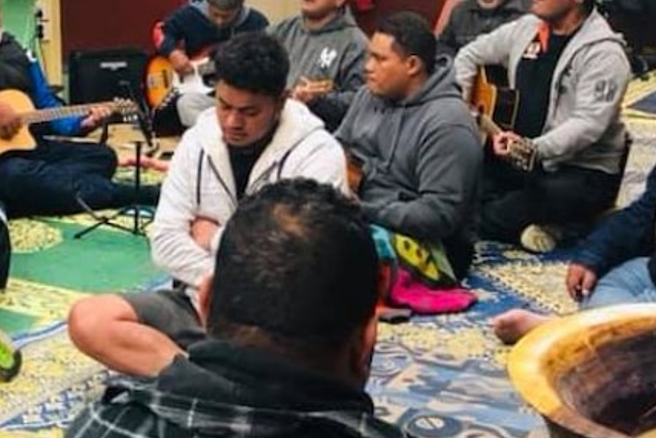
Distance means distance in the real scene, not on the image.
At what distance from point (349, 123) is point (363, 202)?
0.37 metres

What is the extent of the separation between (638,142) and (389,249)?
3.55 meters

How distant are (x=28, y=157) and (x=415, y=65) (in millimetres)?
1924

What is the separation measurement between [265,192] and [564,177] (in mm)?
3727

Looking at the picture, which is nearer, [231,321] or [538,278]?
[231,321]

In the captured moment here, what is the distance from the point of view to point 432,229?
4.48 m

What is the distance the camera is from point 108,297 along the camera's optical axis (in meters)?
3.52

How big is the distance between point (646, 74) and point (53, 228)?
577cm

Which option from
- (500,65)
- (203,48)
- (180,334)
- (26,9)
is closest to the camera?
(180,334)

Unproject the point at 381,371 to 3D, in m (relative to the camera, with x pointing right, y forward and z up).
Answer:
(0.15, 3.89, -0.43)

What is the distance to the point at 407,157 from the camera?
4640 millimetres

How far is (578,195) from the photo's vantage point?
208 inches

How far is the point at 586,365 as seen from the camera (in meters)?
2.79

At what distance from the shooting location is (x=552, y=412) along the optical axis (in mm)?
2483

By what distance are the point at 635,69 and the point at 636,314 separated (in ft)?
24.7

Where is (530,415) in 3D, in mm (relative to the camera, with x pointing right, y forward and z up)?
(515, 3512, -499)

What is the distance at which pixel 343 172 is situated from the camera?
3873 millimetres

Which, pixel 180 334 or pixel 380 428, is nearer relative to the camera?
pixel 380 428

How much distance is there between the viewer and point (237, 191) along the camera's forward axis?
383 centimetres

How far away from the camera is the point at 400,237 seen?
4.48 m

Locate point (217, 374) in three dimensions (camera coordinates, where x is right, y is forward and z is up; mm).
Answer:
(-117, 1482, -165)

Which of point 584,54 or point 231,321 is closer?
point 231,321

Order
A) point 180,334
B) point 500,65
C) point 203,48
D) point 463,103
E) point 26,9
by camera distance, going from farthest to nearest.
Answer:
1. point 26,9
2. point 203,48
3. point 500,65
4. point 463,103
5. point 180,334
